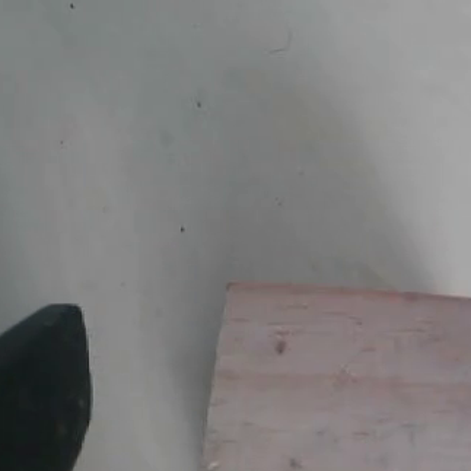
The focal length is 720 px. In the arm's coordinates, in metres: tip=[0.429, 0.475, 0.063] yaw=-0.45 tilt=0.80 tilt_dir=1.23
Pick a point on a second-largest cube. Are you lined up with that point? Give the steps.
Second-largest cube: at (357, 407)
Spot straight below the gripper: (349, 373)
Offset right in the image ≈ 0.002 m
Offset up in the image ≈ -0.007 m
Image right, in the arm's axes = (cos(yaw), sin(yaw)) = (cos(-0.45), sin(-0.45)) = (0.900, -0.435)
Image up, in the arm's axes = (-sin(yaw), cos(yaw)) = (0.435, 0.900)
Move = offset right × image right + offset up × image up = 0.002 × (0.900, -0.435) + (-0.007) × (0.435, 0.900) = (-0.001, -0.007) m
Goal = tip + move = (0.429, 0.475) + (-0.001, -0.007) = (0.428, 0.468) m
Distance to move = √((-0.001)² + (-0.007)²) = 0.007 m
Lined up (within 0.02 m)? 0.007 < 0.02, so yes
